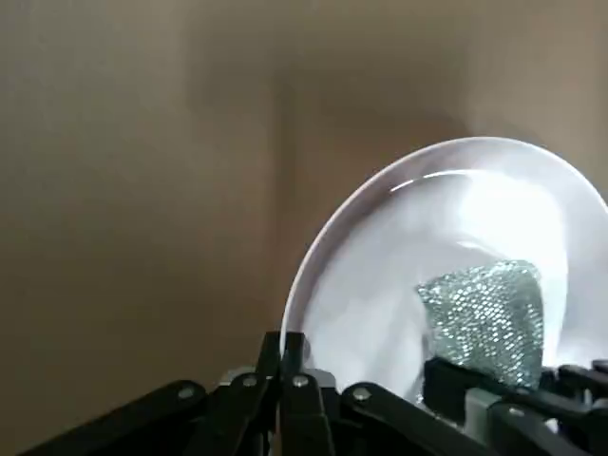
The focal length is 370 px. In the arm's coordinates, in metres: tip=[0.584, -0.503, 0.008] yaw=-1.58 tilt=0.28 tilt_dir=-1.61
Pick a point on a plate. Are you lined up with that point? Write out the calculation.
Plate: pixel (446, 228)
Where the gripper would land: (282, 345)
Error right in the picture ≈ 0.077 m
Error up in the picture ≈ 0.050 m
Picture right, in the arm's axes = (cos(yaw), sin(yaw)) = (cos(-1.58), sin(-1.58)) = (-0.009, -1.000)
Picture up, in the arm's axes = (-sin(yaw), cos(yaw)) = (1.000, -0.009)
Move = error right × picture right + error up × picture up = 0.077 × (-0.009, -1.000) + 0.050 × (1.000, -0.009) = (0.049, -0.077) m
New position = tip + move = (0.584, -0.503) + (0.049, -0.077) = (0.633, -0.580) m
Distance to move = √(0.049² + (-0.077)²) = 0.091 m
Lined up (within 0.02 m)? 0.091 ≥ 0.02, so no
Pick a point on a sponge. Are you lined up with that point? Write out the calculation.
Sponge: pixel (487, 310)
Where the gripper would land: (282, 345)
Error right in the picture ≈ 0.098 m
Error up in the picture ≈ 0.011 m
Picture right, in the arm's axes = (cos(yaw), sin(yaw)) = (cos(-1.58), sin(-1.58)) = (-0.009, -1.000)
Picture up, in the arm's axes = (-sin(yaw), cos(yaw)) = (1.000, -0.009)
Move = error right × picture right + error up × picture up = 0.098 × (-0.009, -1.000) + 0.011 × (1.000, -0.009) = (0.010, -0.098) m
New position = tip + move = (0.584, -0.503) + (0.010, -0.098) = (0.594, -0.601) m
Distance to move = √(0.010² + (-0.098)²) = 0.099 m
Lined up (within 0.02 m)? 0.099 ≥ 0.02, so no
